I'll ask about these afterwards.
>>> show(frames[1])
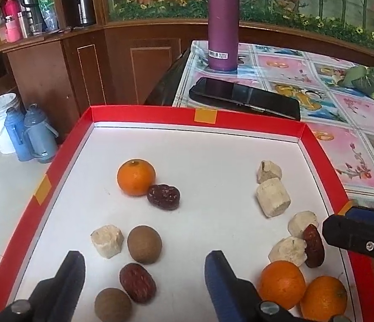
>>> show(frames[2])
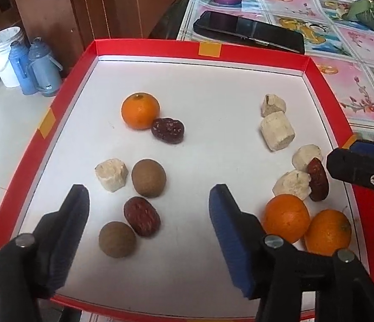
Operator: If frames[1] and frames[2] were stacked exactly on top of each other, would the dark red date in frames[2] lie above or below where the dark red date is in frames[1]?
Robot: above
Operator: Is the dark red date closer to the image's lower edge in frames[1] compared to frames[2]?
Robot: yes
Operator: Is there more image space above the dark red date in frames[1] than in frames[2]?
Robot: yes
